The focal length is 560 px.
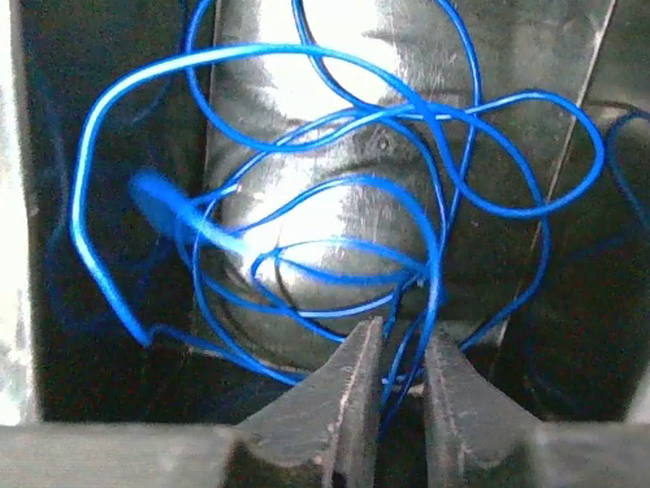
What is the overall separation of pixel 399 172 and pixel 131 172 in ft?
0.226

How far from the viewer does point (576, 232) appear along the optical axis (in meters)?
0.138

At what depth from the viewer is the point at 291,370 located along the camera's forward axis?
0.616 feet

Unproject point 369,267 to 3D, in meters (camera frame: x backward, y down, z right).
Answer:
(-0.171, 0.007, 0.014)

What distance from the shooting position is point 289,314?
0.586 ft

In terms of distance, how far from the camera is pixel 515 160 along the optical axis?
0.149 m

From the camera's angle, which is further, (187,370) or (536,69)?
(187,370)

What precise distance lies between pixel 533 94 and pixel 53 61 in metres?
0.106

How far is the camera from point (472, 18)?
0.464 feet

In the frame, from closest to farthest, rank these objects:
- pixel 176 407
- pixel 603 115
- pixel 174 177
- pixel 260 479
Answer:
pixel 260 479
pixel 603 115
pixel 174 177
pixel 176 407

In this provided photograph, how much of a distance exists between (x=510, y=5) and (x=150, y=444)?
13.8 cm

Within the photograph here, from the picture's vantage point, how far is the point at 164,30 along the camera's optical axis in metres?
0.130

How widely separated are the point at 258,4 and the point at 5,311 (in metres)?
0.092

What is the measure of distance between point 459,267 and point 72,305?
10.3 cm

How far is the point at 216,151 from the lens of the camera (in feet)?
0.543

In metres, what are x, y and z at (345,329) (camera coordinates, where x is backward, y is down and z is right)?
(-0.180, 0.027, 0.007)

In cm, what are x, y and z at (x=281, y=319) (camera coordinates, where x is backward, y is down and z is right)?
(-18.2, 2.4, -1.3)

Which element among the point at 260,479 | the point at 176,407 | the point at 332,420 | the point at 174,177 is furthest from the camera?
the point at 176,407

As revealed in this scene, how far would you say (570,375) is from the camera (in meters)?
0.128

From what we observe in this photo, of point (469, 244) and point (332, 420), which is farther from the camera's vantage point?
point (469, 244)

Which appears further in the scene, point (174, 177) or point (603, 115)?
point (174, 177)

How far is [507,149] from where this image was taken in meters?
0.148

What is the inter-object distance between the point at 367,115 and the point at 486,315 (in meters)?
0.072
